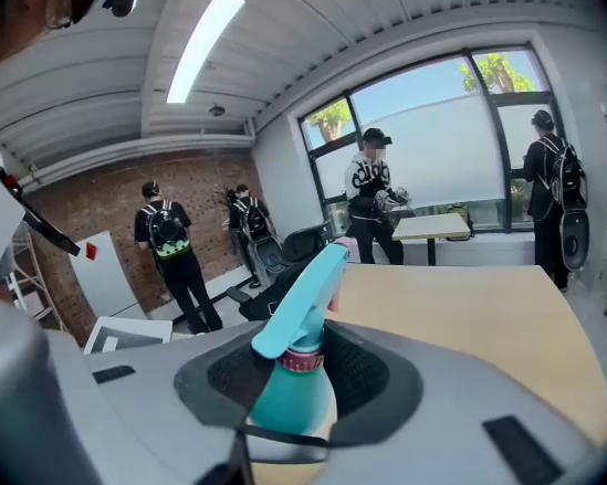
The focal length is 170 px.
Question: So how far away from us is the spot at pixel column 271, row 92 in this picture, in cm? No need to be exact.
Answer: Roughly 194 cm.

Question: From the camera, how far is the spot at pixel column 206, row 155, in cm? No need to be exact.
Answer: Roughly 239 cm.

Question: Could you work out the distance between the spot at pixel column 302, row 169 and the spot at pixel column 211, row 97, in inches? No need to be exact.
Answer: Roughly 66 in.

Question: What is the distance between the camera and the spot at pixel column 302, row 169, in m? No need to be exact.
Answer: Roughly 2.50 m.

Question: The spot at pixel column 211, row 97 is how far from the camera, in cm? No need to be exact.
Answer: Roughly 162 cm.

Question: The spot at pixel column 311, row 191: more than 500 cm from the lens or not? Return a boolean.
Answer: False

